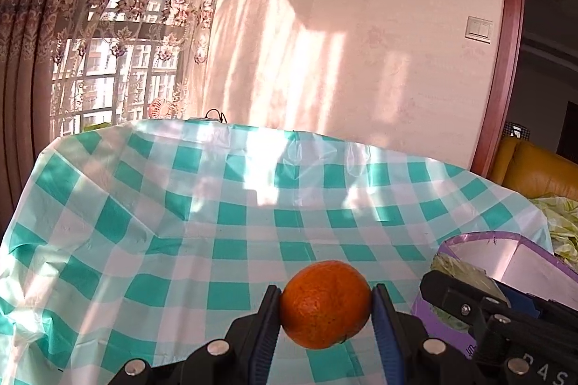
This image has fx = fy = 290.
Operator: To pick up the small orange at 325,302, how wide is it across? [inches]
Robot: 1.4 inches
